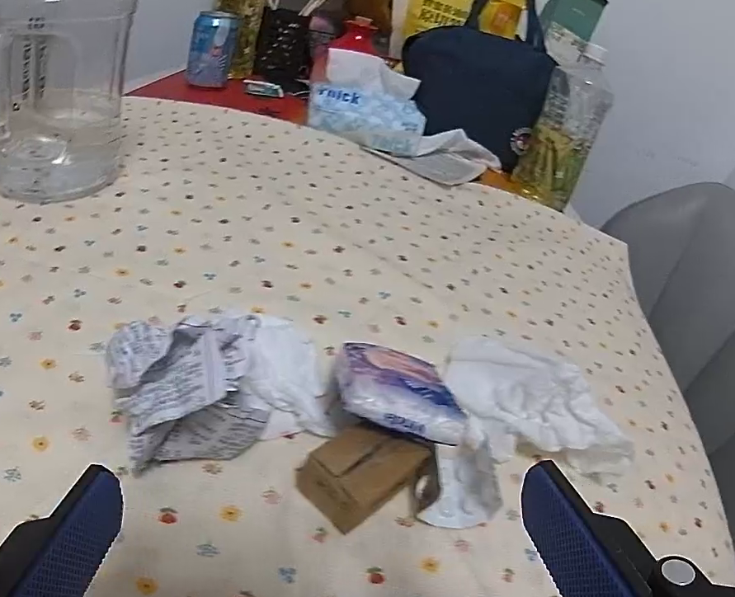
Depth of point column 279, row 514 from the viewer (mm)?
194 millimeters or so.
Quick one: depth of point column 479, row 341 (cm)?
The depth is 30.4 centimeters.
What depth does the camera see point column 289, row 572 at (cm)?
Close to 17.5 centimeters.
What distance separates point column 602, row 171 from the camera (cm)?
About 103.1 centimeters from the camera.
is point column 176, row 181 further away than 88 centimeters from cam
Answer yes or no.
no
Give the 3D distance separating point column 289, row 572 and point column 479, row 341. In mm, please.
About 180 millimeters apart.
